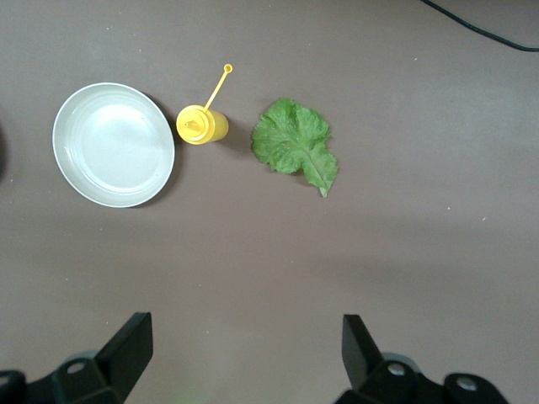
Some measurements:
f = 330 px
<question>What advance is still needed to bring the fingertips level with the yellow squeeze bottle?</question>
<answer>The remaining forward travel before the fingers are even with the yellow squeeze bottle is 23.8 centimetres.</answer>
<question>What's the fingertip-to-target distance if the target is the green lettuce leaf?</question>
<answer>The green lettuce leaf is located 39.4 centimetres from the end effector's fingertips.</answer>
<question>How much should the claw move across and up or down to aim at the yellow squeeze bottle?</question>
<answer>The in-plane displacement between the gripper axis and the yellow squeeze bottle amounts to 7.1 centimetres to the left and 12.5 centimetres up.</answer>
